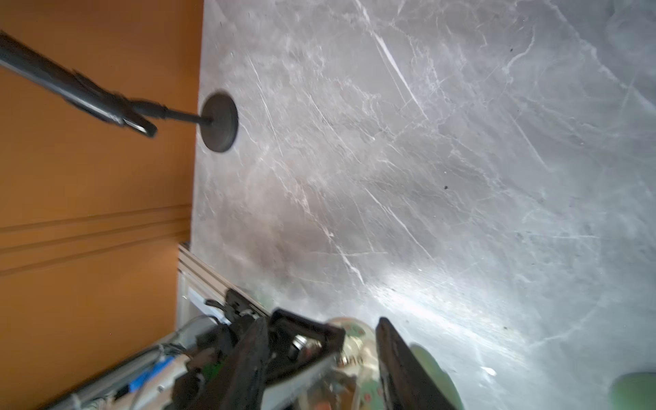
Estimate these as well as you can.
Let me know the depth of pixel 137,291.
A) 26.7cm
B) 58.1cm
Answer:
B) 58.1cm
Which lies at a shorter distance from the camera: pixel 384,27 or pixel 219,22?
A) pixel 384,27
B) pixel 219,22
Answer:
A) pixel 384,27
Please tell me the depth of pixel 486,177 as seen from the camera.
A) 25.9cm
B) 18.1cm
Answer:
A) 25.9cm
What depth would a depth sensor at the camera report for pixel 299,150?
A) 10.4cm
B) 39.3cm
C) 76.4cm
D) 20.2cm
Answer:
B) 39.3cm
distance from pixel 486,177 to pixel 291,272?
A) 33.1cm
B) 21.7cm
C) 14.2cm
D) 9.3cm
Answer:
A) 33.1cm
